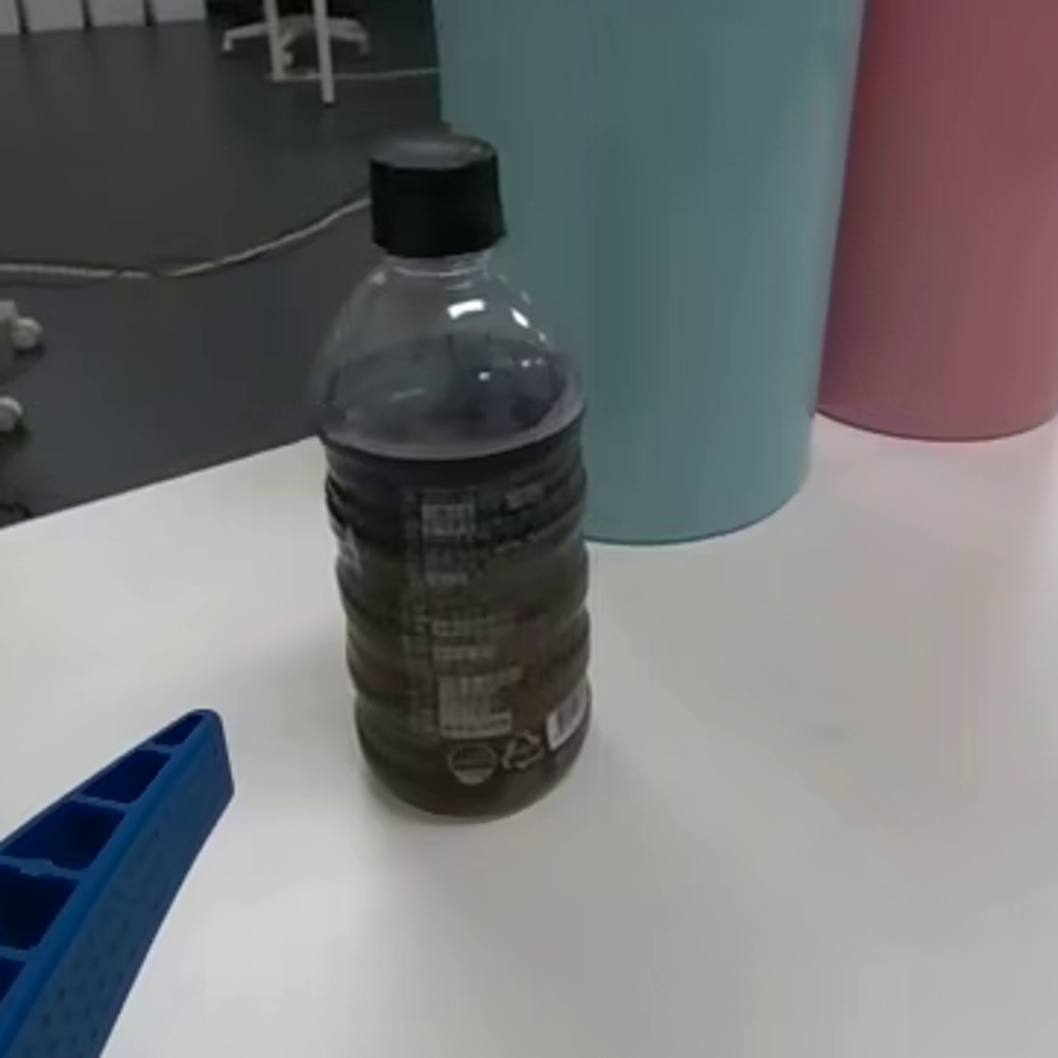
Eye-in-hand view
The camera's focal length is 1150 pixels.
For the bottle, the width is 6.3 centimetres.
Of the two, the light blue bin at (666, 133) and the pink bin at (994, 95), the farther is the pink bin.
Seen from the camera, the bottle lies at a depth of 27.1 centimetres.
